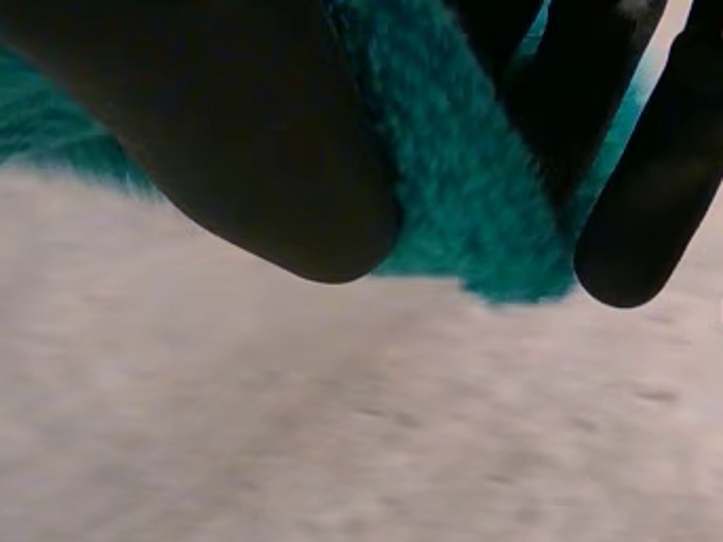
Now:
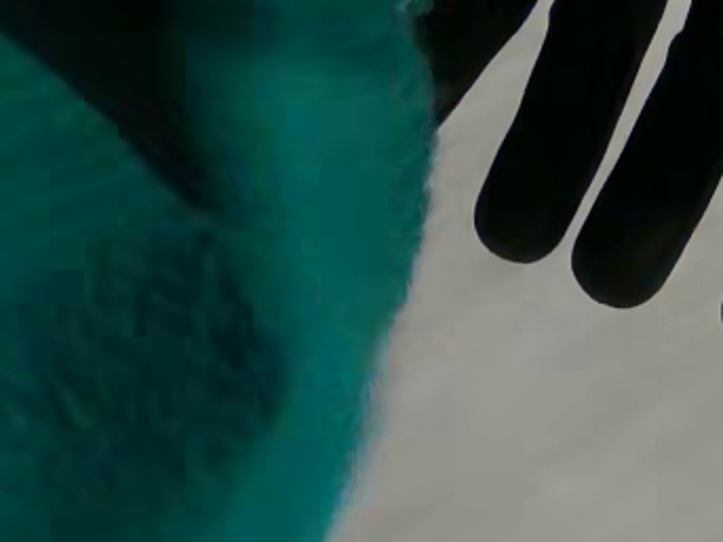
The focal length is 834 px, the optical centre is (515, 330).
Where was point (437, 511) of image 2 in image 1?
out of view
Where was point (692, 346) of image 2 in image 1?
out of view
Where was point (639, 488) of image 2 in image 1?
out of view
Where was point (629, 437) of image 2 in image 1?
out of view
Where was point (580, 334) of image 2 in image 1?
out of view
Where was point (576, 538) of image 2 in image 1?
out of view
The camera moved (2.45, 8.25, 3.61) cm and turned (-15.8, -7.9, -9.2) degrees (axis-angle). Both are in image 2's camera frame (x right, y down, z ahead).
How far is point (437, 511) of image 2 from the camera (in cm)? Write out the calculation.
Same point in image 1: out of view, so can't triangulate
Depth by eye: about 51.5 cm
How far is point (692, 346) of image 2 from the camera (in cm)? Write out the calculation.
Same point in image 1: out of view, so can't triangulate
Depth by eye: about 51.7 cm
